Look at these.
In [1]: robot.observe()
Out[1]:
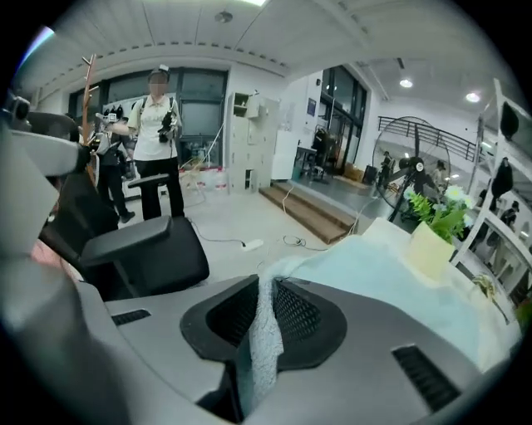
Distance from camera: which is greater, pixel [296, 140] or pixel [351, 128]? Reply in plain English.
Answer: Seen from the camera, of pixel [296, 140] and pixel [351, 128] the further one is pixel [351, 128].
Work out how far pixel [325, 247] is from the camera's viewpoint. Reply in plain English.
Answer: Pixel [325, 247] sits 1.31 m from the camera.
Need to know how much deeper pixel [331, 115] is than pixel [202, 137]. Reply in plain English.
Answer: The depth offset of pixel [331, 115] relative to pixel [202, 137] is 1.01 m.
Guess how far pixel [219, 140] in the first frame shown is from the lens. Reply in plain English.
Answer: Pixel [219, 140] in the first frame shown has a depth from the camera of 2.31 m.
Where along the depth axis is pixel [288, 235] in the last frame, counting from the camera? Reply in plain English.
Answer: Pixel [288, 235] in the last frame sits 1.44 m from the camera.
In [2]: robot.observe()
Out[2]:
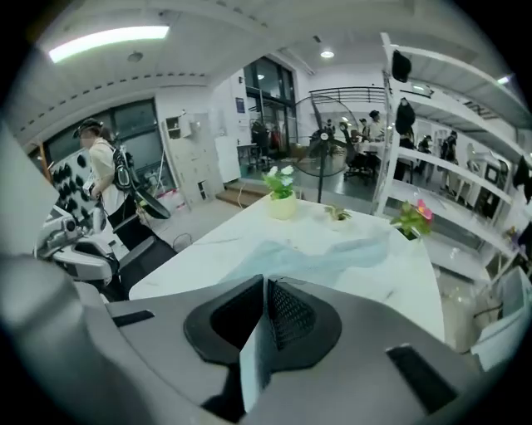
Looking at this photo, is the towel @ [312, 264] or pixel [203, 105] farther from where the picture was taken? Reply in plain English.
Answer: Of the towel @ [312, 264] and pixel [203, 105], the one with the larger depth is pixel [203, 105].
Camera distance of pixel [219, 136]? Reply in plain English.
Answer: The camera sees pixel [219, 136] at a depth of 2.38 m.
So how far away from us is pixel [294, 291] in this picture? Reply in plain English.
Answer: The distance from the camera to pixel [294, 291] is 0.08 m.
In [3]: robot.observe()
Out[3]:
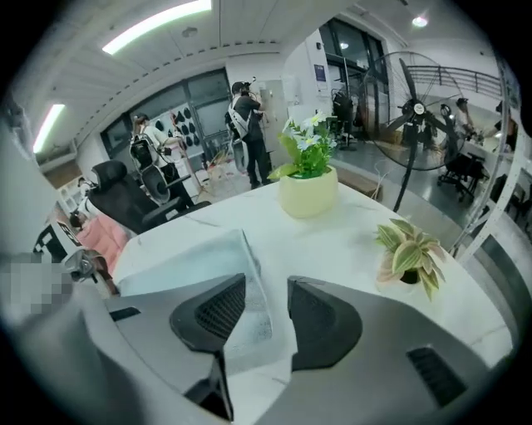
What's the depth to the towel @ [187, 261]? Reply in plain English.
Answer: The distance from the camera to the towel @ [187, 261] is 0.20 m.
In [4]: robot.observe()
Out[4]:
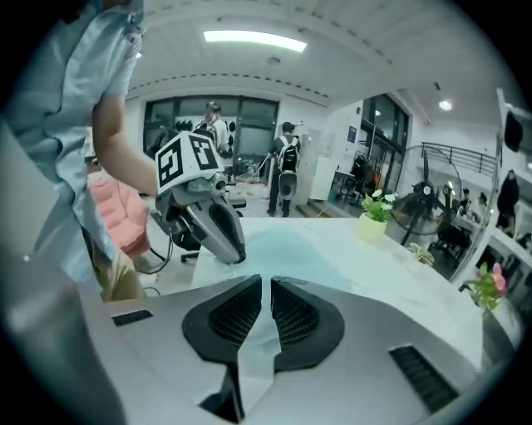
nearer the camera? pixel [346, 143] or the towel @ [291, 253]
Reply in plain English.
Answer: Of pixel [346, 143] and the towel @ [291, 253], nearest the camera position is the towel @ [291, 253].
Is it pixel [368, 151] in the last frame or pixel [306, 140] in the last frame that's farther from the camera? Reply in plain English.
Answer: Of pixel [368, 151] in the last frame and pixel [306, 140] in the last frame, the one farther from the camera is pixel [368, 151] in the last frame.
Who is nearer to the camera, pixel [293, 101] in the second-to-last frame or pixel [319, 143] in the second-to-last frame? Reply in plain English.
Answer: Of pixel [293, 101] in the second-to-last frame and pixel [319, 143] in the second-to-last frame, the camera is closer to pixel [319, 143] in the second-to-last frame.
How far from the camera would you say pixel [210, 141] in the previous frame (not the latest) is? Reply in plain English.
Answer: The camera sees pixel [210, 141] in the previous frame (not the latest) at a depth of 2.54 m.
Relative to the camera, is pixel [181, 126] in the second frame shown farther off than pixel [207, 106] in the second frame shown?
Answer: No.
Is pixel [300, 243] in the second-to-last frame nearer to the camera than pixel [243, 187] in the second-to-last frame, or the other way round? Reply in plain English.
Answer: Between pixel [243, 187] in the second-to-last frame and pixel [300, 243] in the second-to-last frame, the one closer to the camera is pixel [300, 243] in the second-to-last frame.
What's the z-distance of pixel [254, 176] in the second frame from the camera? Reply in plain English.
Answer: The range from the camera to pixel [254, 176] in the second frame is 2.97 m.
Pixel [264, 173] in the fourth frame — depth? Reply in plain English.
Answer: The range from the camera to pixel [264, 173] in the fourth frame is 3.16 m.
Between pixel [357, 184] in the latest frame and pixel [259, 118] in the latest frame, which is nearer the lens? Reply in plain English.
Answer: Of the two, pixel [259, 118] in the latest frame and pixel [357, 184] in the latest frame, the one nearest the camera is pixel [259, 118] in the latest frame.
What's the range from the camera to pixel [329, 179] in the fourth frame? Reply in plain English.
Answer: Pixel [329, 179] in the fourth frame has a depth from the camera of 2.74 m.
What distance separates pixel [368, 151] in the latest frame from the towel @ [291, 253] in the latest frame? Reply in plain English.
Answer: Taking depth into account, pixel [368, 151] in the latest frame and the towel @ [291, 253] in the latest frame are 5.02 m apart.
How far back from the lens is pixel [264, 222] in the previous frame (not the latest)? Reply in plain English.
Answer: Pixel [264, 222] in the previous frame (not the latest) appears at a camera distance of 0.25 m.
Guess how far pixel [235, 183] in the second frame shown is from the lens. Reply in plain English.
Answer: Judging by eye, pixel [235, 183] in the second frame shown is 2.85 m from the camera.
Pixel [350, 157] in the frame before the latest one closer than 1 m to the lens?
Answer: No.
